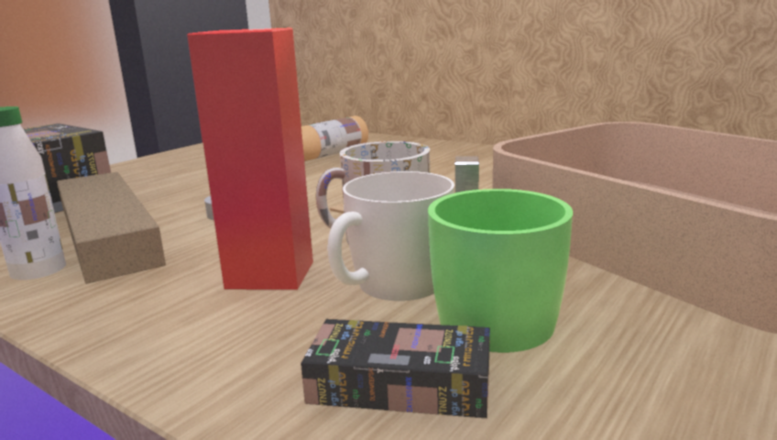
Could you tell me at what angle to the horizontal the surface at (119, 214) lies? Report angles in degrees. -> 0
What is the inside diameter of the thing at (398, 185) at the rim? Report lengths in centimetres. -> 8.1
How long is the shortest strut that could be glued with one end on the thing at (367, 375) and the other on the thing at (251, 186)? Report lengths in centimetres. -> 10.5
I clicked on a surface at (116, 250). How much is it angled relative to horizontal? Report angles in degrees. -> 90
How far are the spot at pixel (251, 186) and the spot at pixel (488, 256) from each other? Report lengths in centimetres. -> 19.6
